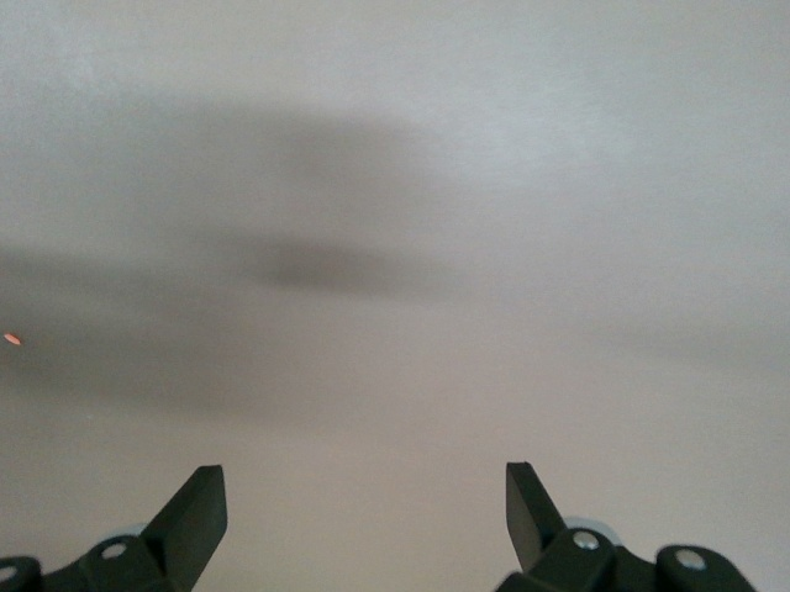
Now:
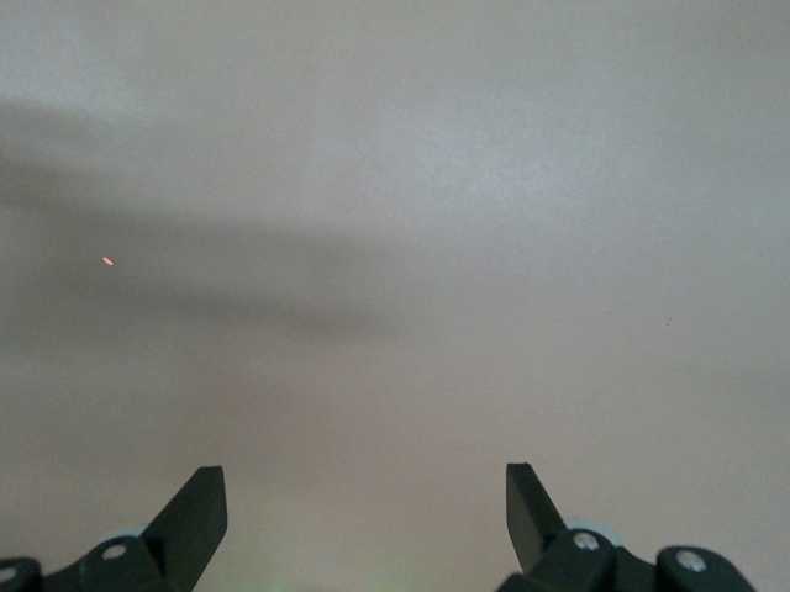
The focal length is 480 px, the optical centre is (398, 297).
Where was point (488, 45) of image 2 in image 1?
[569, 43]
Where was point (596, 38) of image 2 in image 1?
[746, 35]
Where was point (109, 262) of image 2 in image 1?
[15, 339]
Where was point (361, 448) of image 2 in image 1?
[359, 567]
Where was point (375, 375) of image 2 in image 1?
[380, 489]
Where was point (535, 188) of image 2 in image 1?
[619, 261]
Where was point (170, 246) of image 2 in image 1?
[98, 321]
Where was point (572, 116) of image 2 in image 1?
[687, 159]
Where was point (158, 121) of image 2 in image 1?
[64, 148]
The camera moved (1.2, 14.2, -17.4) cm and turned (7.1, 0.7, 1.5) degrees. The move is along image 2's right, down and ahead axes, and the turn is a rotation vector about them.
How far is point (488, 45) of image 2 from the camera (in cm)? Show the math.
Same point in image 1: (569, 43)
Lens distortion: small
With the camera's turn undone = (569, 43) rotated by (-7.1, -0.7, -1.5) degrees = (548, 112)
Parallax in y = 112 - 45 = 67 px
Pixels from centre = 112 - 297 = -185 px
Depth = (focal length * move down - pixels from centre * move ahead) / parallax = (480 * 14.2 - (-185) * (-17.4)) / 67 = (6816 - 3219) / 67 = 3597 / 67 = 53.7 cm
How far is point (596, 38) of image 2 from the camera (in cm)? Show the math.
Same point in image 1: (746, 35)
Lens distortion: small
With the camera's turn undone = (746, 35) rotated by (-7.1, -0.7, -1.5) degrees = (712, 101)
Parallax in x = 712 - 596 = 116 px
Pixels from centre = 712 - 398 = 314 px
Depth = (focal length * move right - pixels from centre * move ahead) / parallax = (480 * 1.2 - 314 * (-17.4)) / 116 = (576 - (-5463.6)) / 116 = 6039.6 / 116 = 52.1 cm
